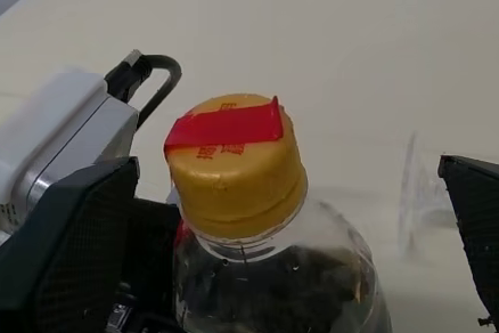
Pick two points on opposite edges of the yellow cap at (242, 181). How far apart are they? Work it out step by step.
Real size ≈ 2.7 cm
Edge pixels: (181, 203), (300, 161)
Apparent size = √((300 - 181)² + (203 - 161)²) = 126 px
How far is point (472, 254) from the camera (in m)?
0.090
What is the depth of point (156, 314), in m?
0.127
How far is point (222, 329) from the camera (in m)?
0.110
